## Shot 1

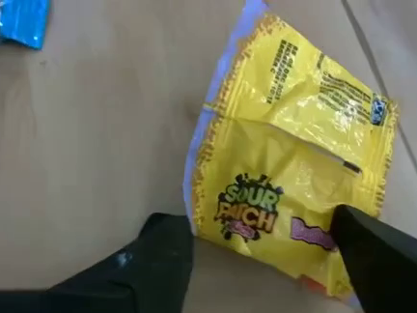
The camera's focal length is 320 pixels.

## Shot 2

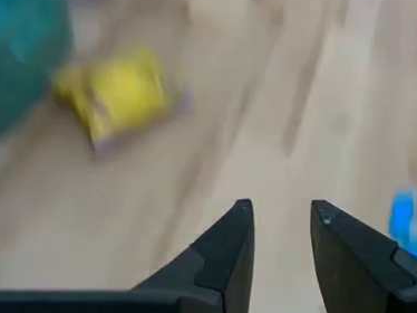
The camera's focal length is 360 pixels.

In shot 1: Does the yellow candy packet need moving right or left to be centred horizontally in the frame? left
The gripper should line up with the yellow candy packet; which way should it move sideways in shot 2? left
